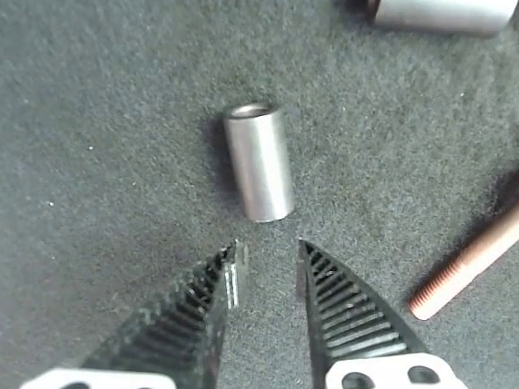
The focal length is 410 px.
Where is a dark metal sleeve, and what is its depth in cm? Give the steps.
Position in the image: (474, 4)
Endpoints: (368, 4), (515, 4)
Size in pixels = 515 - 368 = 147 px
Actual size ~ 3.7 cm
Depth = focal length * actual size / size in pixels = 410 * 3.7 / 147 = 10.3 cm
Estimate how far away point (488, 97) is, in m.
0.131
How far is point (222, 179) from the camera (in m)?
0.146
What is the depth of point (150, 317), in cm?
9.5
